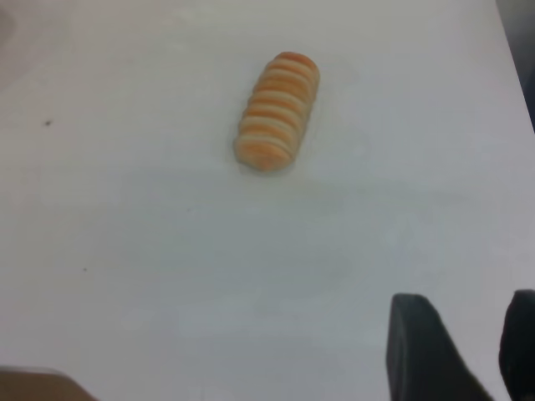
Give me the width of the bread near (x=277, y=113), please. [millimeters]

My estimate is 63 mm.

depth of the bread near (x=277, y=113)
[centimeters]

Its depth is about 49.0 cm.

